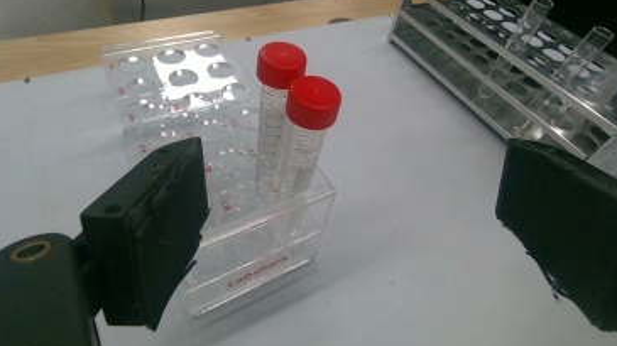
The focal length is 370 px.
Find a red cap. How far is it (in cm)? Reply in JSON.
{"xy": [281, 58], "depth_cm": 15.4}
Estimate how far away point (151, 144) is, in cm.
18.6
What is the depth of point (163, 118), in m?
0.199
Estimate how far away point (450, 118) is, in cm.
34.9
